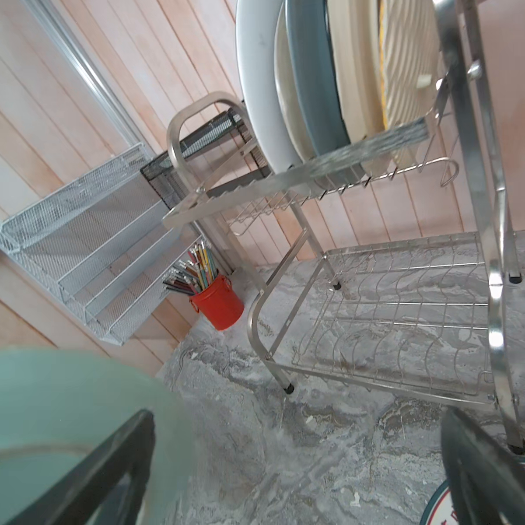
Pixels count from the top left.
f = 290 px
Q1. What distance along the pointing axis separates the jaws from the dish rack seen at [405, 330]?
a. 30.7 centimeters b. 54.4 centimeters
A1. a

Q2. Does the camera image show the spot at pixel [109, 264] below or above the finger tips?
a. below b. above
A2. b

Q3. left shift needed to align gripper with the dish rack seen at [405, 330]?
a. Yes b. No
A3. b

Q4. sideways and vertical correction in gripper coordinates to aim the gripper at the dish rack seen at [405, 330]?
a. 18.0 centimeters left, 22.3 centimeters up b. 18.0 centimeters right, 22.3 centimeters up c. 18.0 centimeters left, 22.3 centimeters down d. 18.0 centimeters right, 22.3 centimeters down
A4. d

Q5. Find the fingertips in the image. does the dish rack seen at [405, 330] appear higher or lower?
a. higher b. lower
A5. a

